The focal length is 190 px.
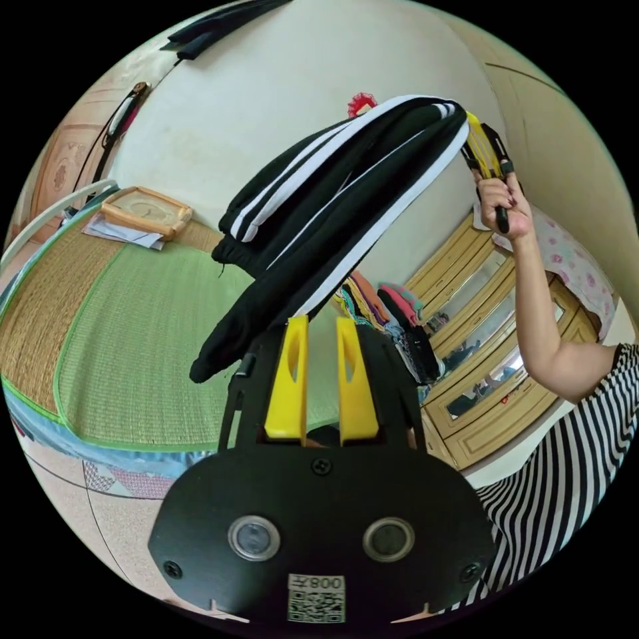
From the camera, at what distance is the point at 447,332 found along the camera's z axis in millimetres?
1567

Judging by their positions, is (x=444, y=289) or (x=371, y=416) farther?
(x=444, y=289)

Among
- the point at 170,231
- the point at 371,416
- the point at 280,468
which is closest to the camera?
the point at 280,468

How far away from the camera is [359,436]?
6.2cm

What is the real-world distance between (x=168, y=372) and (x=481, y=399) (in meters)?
2.02

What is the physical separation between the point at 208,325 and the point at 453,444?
2.05m

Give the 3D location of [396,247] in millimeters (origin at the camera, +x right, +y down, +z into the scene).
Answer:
(696, -740, 1608)

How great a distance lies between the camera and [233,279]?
739 millimetres

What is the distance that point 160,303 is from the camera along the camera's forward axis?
1.374ft

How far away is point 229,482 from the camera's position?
0.04 m

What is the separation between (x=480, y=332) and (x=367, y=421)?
191.4 cm

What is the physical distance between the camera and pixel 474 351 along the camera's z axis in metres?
1.35

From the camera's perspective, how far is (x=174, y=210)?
2.168 ft

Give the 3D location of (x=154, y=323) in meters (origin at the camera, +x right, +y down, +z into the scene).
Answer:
(-0.438, -0.004, 0.368)

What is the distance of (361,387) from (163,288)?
25.61 inches

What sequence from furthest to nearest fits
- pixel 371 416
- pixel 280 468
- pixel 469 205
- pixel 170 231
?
pixel 469 205, pixel 170 231, pixel 371 416, pixel 280 468

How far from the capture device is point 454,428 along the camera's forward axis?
1311mm

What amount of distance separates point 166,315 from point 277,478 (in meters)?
0.56

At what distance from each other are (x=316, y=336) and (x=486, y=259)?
6.019 feet

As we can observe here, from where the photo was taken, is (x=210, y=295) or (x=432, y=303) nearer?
(x=210, y=295)

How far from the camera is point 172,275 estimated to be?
50.8cm

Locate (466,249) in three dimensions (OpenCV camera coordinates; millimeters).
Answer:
(1486, -785, 1499)

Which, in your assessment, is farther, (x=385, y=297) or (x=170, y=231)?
(x=385, y=297)
